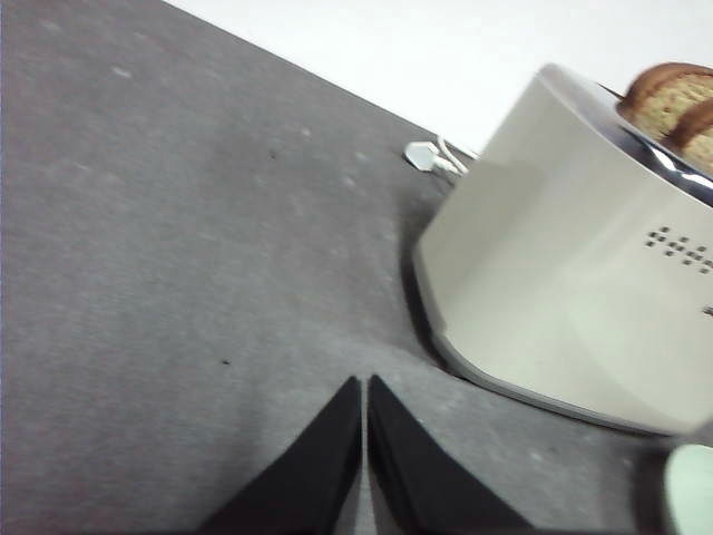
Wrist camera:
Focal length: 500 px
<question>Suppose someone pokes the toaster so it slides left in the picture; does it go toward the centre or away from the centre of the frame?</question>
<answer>toward the centre</answer>
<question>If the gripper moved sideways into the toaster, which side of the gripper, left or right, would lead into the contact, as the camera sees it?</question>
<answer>right</answer>
